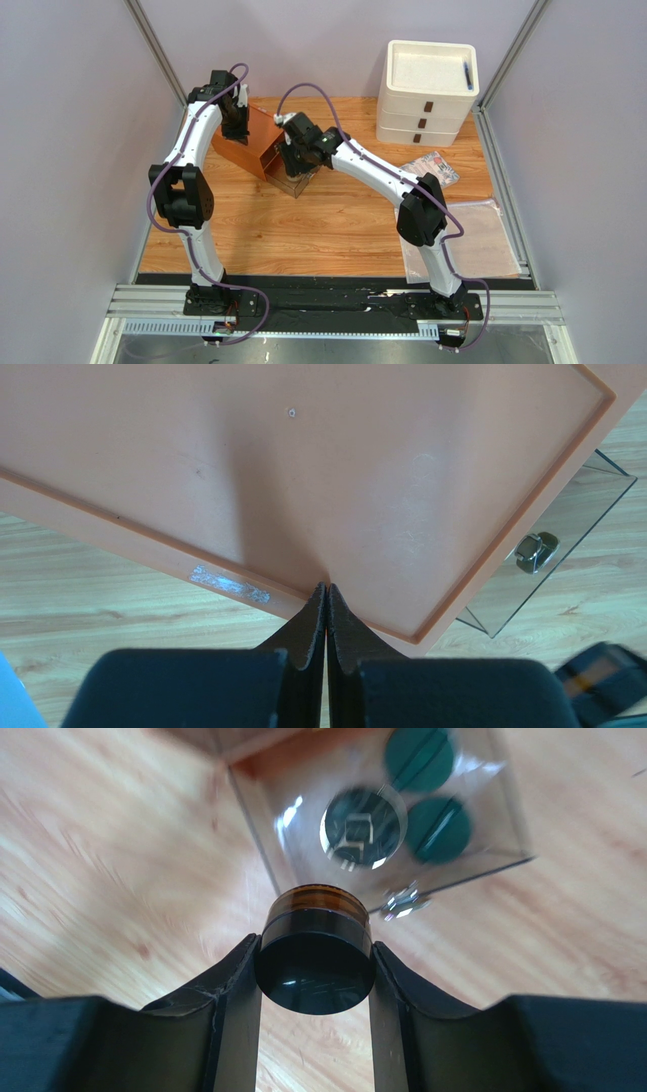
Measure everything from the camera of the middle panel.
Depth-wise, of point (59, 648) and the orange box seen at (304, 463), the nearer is the orange box seen at (304, 463).
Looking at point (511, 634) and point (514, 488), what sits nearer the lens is point (514, 488).
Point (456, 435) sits 0.127 metres from the camera.
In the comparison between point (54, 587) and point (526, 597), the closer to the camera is point (54, 587).
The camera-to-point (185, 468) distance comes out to 0.121 metres.
